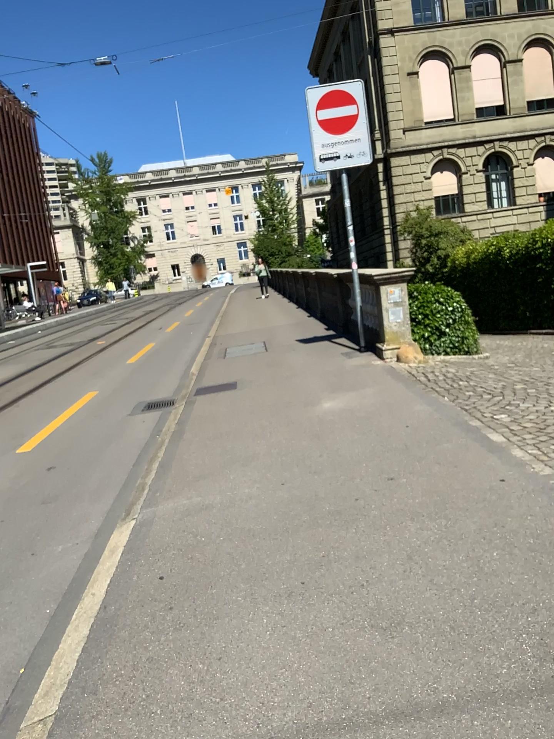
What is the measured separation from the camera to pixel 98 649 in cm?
250

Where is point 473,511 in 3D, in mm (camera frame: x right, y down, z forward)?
(989, 727, 3135)

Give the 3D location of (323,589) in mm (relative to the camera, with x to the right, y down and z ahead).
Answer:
(193, 950, 2654)

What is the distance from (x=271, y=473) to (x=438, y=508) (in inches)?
49.3

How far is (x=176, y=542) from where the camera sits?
332 centimetres

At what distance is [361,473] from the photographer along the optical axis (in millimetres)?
3895

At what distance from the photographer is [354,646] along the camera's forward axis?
88.0 inches

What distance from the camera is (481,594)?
2432mm

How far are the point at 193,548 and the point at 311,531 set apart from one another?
0.62 meters

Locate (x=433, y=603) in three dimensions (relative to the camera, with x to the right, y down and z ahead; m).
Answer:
(0.61, 0.92, 2.42)

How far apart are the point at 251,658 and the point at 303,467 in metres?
1.94

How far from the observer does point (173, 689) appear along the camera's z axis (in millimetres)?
2166

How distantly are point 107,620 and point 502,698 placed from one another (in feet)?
5.41

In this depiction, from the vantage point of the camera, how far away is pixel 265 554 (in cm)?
306

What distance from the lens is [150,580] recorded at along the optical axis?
2975mm

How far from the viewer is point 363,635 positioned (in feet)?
7.52
